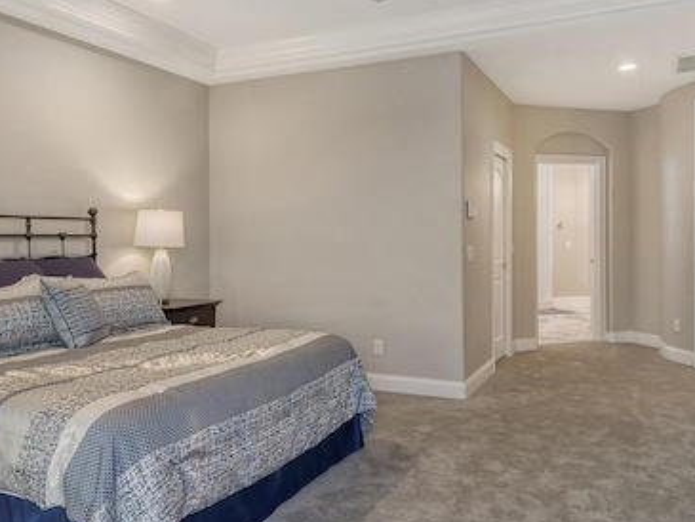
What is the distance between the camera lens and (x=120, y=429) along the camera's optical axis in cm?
193

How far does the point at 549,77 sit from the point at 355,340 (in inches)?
110

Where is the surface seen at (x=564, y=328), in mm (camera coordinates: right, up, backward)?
(2778, -867, -8337)

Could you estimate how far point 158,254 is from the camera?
15.1 ft

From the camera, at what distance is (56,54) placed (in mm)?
4057

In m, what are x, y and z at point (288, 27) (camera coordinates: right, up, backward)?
(-0.44, 1.72, -4.63)

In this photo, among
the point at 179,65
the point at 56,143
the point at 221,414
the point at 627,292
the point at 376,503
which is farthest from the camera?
the point at 627,292

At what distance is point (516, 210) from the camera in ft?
22.0

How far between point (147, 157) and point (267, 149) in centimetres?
100

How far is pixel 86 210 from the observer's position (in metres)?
4.32

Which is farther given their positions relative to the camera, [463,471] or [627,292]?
[627,292]

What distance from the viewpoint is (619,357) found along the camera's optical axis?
6.36m

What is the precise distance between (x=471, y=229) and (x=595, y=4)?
1.73m

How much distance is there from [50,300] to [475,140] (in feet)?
11.0

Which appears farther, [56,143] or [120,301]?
[56,143]

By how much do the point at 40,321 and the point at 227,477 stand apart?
4.22ft

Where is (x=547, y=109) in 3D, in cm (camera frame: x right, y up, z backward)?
(210, 161, -682)

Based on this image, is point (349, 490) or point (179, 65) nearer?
point (349, 490)

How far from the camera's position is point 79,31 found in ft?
13.3

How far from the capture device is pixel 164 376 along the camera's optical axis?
242cm

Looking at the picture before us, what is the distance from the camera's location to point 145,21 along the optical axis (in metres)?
4.40

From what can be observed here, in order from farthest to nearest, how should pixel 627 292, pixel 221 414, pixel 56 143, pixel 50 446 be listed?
pixel 627 292, pixel 56 143, pixel 221 414, pixel 50 446

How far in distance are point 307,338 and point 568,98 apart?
440cm
